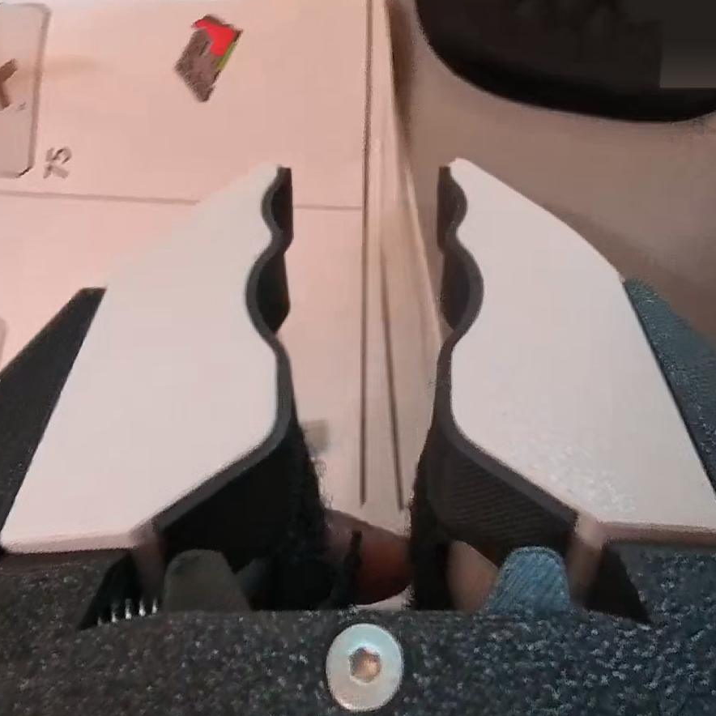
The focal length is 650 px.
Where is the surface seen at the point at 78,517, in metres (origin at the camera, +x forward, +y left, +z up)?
(0.070, 0.028, -0.015)

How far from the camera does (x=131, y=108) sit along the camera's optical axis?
7.33 inches

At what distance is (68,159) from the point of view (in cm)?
18.6

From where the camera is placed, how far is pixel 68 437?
0.077 metres

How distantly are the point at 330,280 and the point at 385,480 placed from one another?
57mm

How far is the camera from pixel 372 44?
19.7 centimetres

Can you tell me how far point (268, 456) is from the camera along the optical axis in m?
0.075

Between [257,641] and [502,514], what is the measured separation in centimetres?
2.9

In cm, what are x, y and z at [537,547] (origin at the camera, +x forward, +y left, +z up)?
(6.6, -1.7, -1.6)

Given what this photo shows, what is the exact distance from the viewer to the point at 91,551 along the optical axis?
6.8 cm

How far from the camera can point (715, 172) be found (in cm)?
20.8

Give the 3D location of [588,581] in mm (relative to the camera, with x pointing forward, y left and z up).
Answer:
(71, -23, -21)

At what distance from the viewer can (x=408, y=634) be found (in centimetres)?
5.8

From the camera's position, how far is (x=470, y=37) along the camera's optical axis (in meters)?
0.197

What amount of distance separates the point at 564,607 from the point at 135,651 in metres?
0.036
